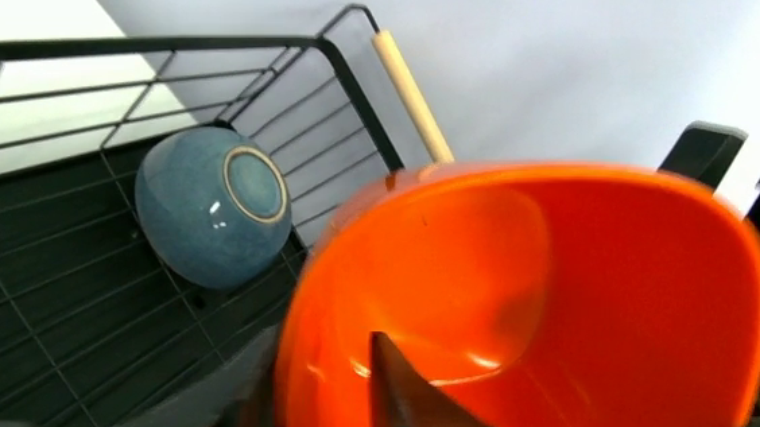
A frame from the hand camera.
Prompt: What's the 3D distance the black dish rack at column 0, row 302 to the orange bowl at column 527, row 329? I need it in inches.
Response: Looks like 13.0 in.

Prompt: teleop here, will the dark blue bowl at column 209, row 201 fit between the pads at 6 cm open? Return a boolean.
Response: False

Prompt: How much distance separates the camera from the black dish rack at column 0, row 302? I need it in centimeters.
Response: Roughly 34.1 cm from the viewpoint.

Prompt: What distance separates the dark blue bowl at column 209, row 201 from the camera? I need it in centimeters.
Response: Close to 40.2 cm.

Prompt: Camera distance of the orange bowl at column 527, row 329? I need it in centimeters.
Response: 18.1 cm from the camera.

